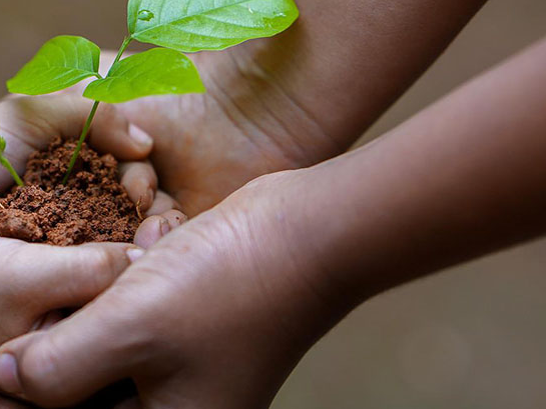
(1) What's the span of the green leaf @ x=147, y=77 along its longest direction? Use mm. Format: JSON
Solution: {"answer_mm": 38}
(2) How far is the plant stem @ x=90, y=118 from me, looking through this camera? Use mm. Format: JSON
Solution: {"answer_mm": 370}
